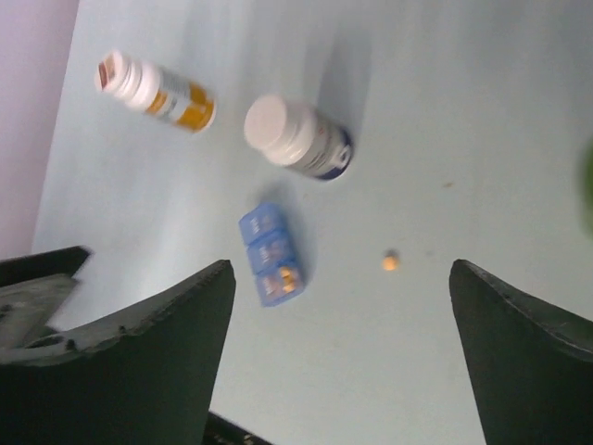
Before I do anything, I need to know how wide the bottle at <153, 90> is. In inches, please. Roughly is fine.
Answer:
Looks like 2 in.
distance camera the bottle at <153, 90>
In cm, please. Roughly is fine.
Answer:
Roughly 37 cm from the viewpoint.
